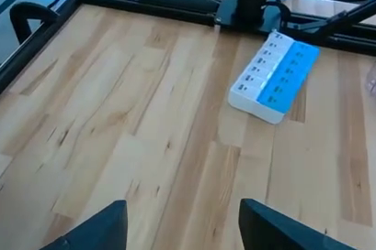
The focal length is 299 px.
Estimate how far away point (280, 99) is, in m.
0.457
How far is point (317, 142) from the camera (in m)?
0.452
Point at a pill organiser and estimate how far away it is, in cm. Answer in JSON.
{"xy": [276, 72], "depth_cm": 48.9}
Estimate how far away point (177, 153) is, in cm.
43.8
